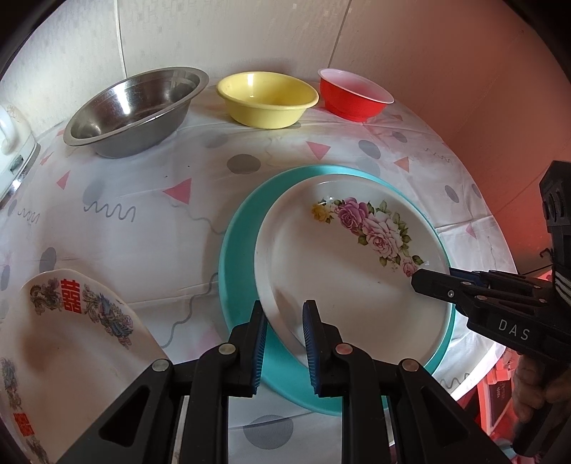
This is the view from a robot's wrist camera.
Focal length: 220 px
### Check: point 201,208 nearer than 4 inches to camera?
no

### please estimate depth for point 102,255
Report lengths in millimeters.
The camera is 128 millimeters from point 102,255.

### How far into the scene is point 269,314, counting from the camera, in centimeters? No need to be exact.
Its depth is about 11 centimeters.

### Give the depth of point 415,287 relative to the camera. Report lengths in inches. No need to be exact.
Looks like 6 inches.

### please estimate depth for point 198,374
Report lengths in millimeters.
62 millimeters, roughly.

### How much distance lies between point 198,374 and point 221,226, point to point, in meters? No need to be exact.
The distance is about 0.11 meters.

